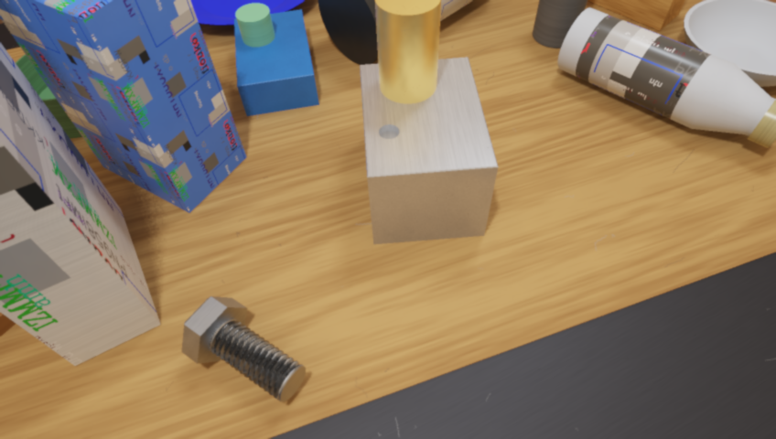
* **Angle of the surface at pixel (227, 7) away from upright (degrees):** 90
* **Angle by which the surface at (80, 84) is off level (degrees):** 90
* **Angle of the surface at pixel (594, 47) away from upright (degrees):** 35
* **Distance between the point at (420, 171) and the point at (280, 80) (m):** 0.156
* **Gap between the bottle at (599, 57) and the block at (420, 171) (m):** 0.091
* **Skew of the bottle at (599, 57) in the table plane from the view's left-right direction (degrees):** 42
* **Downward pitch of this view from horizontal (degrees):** 53
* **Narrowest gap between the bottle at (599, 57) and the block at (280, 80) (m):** 0.179
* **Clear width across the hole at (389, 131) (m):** 0.011
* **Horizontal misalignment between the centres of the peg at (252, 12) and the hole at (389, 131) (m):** 0.173
